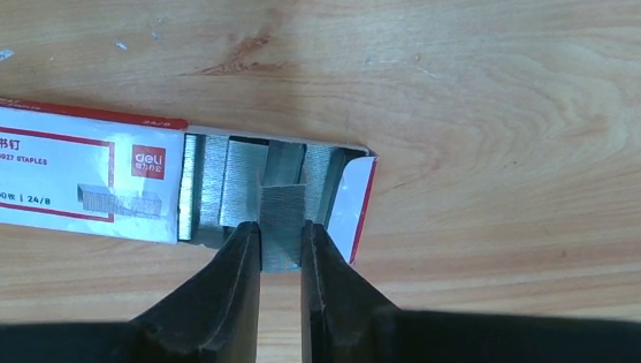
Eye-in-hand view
Q1. Estimate, in the real 3D scene, the distance from the spot at pixel column 579, row 299 to the red-and-white staple box at column 71, row 178. [mm] No need to be exact.
A1. 178

Q2. Estimate, in the real 3D scene, the distance from the spot at pixel column 18, row 193 to the spot at pixel column 486, row 360. [mm] No need to be exact.
A2. 153

Q3. Estimate, in the real 3D scene, the distance from the spot at pixel column 308, row 258 to the spot at pixel column 425, row 19. [mm] No need to be exact.
A3. 79

